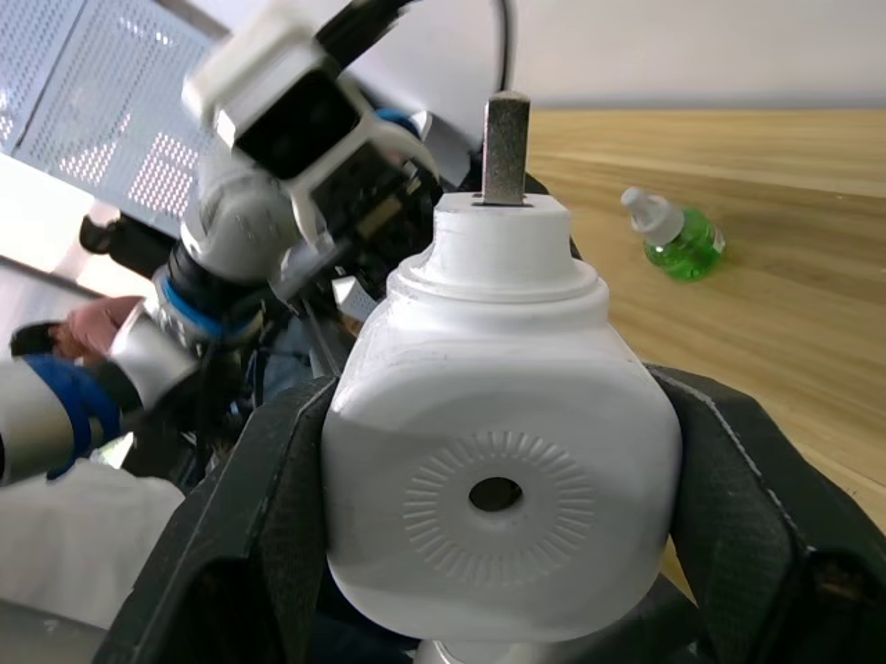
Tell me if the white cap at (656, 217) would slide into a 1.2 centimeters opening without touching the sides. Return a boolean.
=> false
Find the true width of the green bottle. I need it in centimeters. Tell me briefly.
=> About 3.8 centimeters across.
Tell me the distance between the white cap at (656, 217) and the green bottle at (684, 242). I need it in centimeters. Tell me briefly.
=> Approximately 2.9 centimeters.
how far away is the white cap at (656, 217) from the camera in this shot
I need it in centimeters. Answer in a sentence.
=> It's 34.0 centimeters away.
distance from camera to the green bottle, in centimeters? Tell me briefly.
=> Estimated at 35.2 centimeters.
